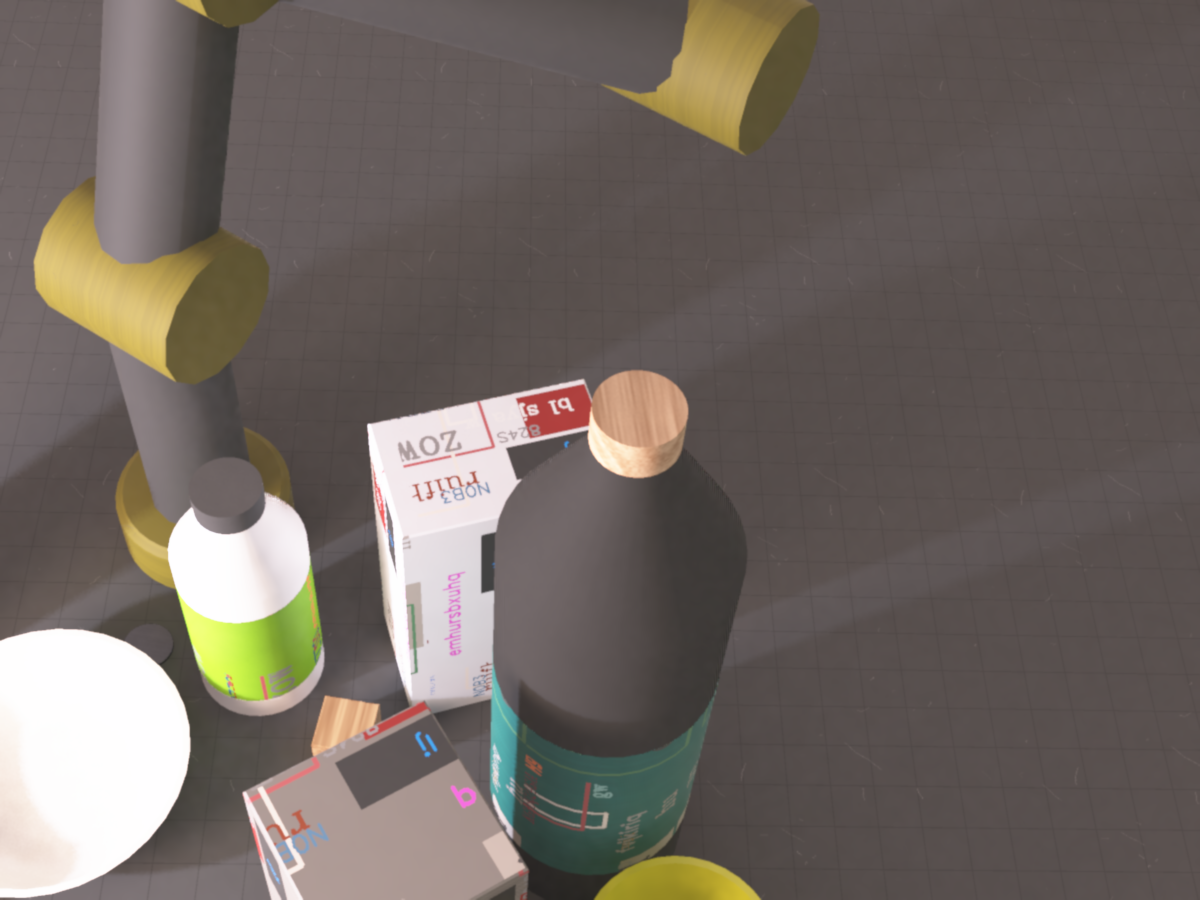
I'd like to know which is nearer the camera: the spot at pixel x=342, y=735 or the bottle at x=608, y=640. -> the bottle at x=608, y=640
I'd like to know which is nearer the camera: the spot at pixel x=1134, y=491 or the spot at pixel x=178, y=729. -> the spot at pixel x=178, y=729
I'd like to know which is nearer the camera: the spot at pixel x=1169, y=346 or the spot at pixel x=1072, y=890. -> the spot at pixel x=1072, y=890
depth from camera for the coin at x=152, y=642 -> 80.4cm
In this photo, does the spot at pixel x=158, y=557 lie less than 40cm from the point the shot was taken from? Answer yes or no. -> no
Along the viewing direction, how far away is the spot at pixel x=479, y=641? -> 75.0cm
